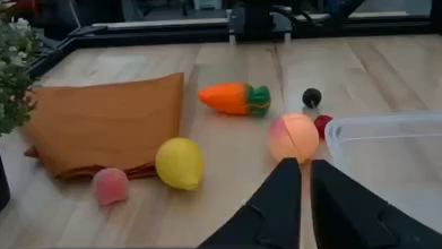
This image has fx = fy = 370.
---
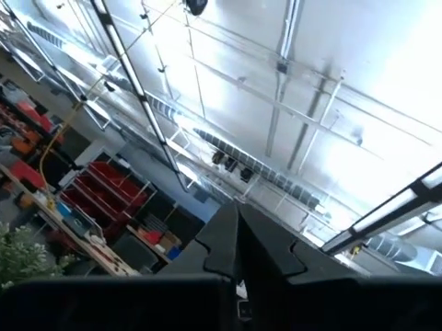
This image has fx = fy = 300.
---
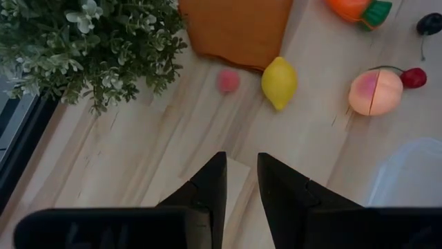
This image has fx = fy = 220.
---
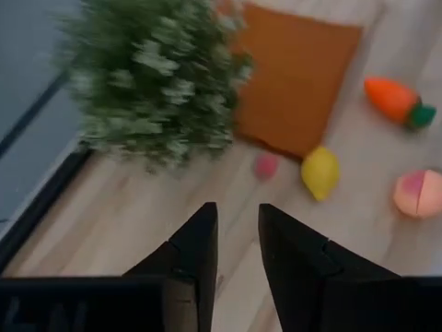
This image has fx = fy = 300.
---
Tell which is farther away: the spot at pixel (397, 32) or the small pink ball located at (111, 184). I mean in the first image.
the spot at pixel (397, 32)
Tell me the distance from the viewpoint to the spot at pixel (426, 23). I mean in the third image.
~10.8 inches
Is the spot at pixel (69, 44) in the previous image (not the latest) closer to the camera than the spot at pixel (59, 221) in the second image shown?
yes
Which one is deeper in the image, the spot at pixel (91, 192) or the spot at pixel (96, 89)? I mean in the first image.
the spot at pixel (96, 89)
